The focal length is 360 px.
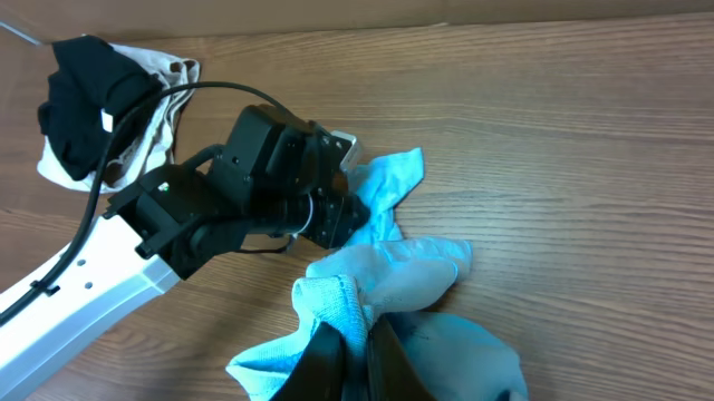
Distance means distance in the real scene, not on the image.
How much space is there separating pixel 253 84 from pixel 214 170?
360 millimetres

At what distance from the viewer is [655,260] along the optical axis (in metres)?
0.409

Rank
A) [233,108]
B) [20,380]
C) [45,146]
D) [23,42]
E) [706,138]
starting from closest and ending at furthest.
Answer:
[20,380] < [706,138] < [233,108] < [45,146] < [23,42]

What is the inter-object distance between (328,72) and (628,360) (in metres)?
0.550

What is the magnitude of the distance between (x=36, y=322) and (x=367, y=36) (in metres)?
0.542

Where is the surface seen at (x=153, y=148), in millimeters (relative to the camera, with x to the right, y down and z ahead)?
(-348, -88, 625)

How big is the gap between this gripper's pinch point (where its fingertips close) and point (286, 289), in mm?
451

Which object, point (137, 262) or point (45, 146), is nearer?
point (137, 262)

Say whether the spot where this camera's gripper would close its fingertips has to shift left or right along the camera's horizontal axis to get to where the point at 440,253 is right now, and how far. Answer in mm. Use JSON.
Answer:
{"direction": "right", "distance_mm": 105}

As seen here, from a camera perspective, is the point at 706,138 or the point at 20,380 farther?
the point at 706,138

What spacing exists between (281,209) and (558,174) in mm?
350

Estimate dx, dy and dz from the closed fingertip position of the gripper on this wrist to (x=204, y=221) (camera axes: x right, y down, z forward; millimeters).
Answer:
(-112, -18, 177)

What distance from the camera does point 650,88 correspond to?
1.477 ft

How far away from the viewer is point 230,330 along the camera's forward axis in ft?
1.750

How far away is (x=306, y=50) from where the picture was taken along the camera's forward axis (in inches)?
24.02

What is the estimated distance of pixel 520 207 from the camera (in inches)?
18.16

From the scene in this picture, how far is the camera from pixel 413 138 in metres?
0.522

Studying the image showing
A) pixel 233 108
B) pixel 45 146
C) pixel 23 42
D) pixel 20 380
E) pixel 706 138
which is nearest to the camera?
pixel 20 380

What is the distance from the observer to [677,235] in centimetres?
40.8

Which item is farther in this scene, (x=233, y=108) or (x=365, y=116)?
(x=233, y=108)

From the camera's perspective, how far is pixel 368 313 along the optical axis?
8.6 cm

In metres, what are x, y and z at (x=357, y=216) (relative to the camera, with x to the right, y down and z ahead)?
(0.005, 0.022, 0.452)

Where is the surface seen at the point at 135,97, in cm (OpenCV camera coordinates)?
(-34.9, -16.3, 57.4)

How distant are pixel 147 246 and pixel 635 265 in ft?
1.633

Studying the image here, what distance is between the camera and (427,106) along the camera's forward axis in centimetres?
52.7

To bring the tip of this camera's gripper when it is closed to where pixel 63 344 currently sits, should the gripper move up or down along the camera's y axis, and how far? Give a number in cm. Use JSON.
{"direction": "down", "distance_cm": 6.4}

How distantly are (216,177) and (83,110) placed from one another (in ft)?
1.463
